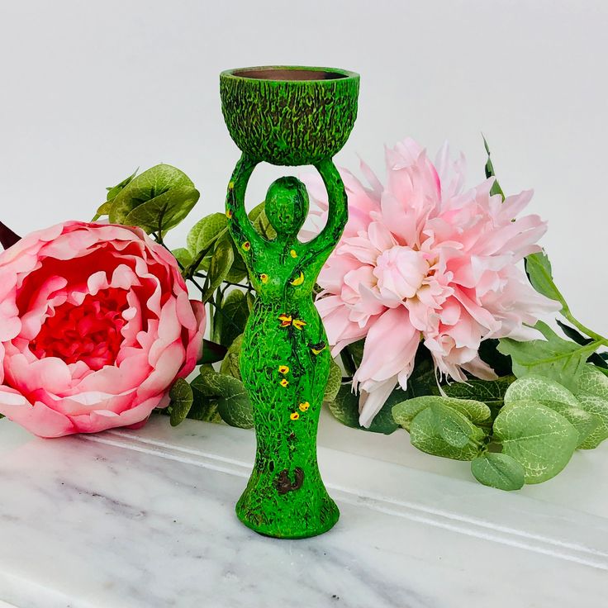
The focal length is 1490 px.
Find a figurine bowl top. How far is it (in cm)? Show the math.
Pixel: (289, 111)
Edge pixels: (221, 109), (355, 114)
Span in pixels = sqrt((355 - 221)**2 + (114 - 109)**2) = 134 px
True span ~ 5.6 cm
Distance from the camera = focal length * true span / span in pixels = 1490 * 5.6 / 134 = 62.3 cm
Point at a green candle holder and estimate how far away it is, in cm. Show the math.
Pixel: (286, 282)
Edge pixels: (286, 536), (289, 67)
Span in pixels = sqrt((289 - 286)**2 + (536 - 67)**2) = 469 px
True span ~ 20.4 cm
Distance from the camera = focal length * true span / span in pixels = 1490 * 20.4 / 469 = 64.8 cm
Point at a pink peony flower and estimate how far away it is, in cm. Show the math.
Pixel: (426, 271)
Edge pixels: (367, 425), (463, 162)
Span in pixels = sqrt((463 - 367)**2 + (425 - 162)**2) = 280 px
True span ~ 14.0 cm
Distance from the camera = focal length * true span / span in pixels = 1490 * 14.0 / 280 = 74.5 cm
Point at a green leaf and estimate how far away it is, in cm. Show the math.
Pixel: (440, 402)
Edge pixels: (392, 409), (489, 408)
Span in pixels = sqrt((489 - 392)**2 + (409 - 408)**2) = 97 px
True span ~ 4.8 cm
Distance from the camera = focal length * true span / span in pixels = 1490 * 4.8 / 97 = 73.7 cm
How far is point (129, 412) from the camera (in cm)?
74.2
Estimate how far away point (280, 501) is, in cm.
67.0
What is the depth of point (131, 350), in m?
0.729
